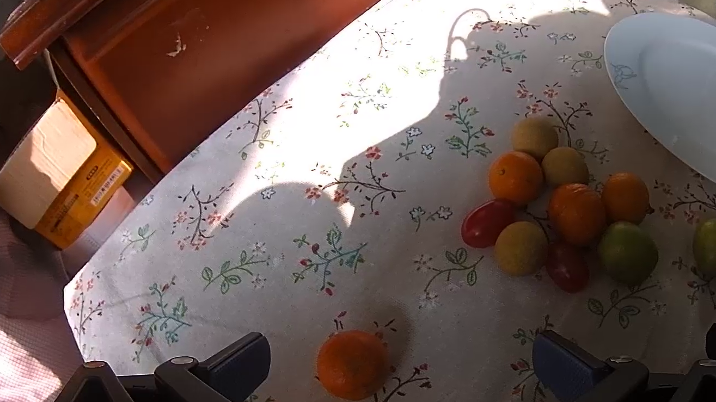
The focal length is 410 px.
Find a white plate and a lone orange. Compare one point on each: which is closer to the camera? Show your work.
White plate: pixel (674, 133), depth ≈ 21.6 cm
Lone orange: pixel (351, 363), depth ≈ 16.1 cm
Compare the depths: 16.1 < 21.6
Closer to the camera: lone orange
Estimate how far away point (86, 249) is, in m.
0.342
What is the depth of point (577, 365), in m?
0.102
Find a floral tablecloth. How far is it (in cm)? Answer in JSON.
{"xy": [293, 199], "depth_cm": 24.1}
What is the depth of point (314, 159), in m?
0.255
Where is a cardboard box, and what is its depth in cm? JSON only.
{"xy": [60, 173], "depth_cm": 28.7}
